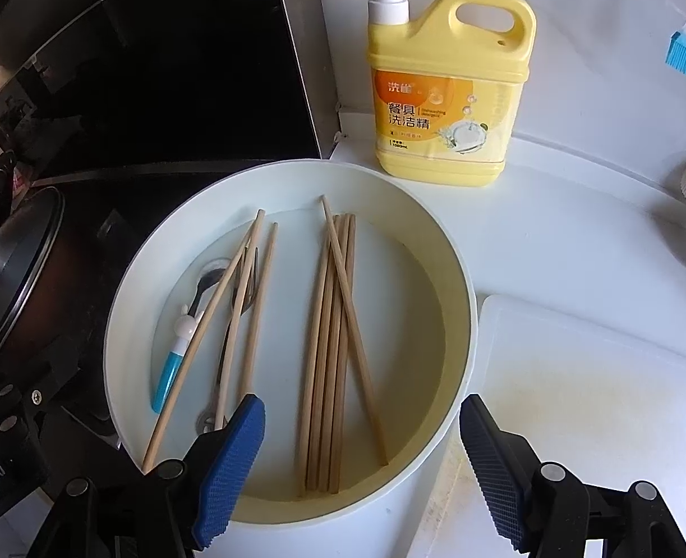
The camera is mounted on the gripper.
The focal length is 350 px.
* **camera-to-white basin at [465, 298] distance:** 21.4 cm
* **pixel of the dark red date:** not in the image
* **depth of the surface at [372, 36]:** 23.2 cm
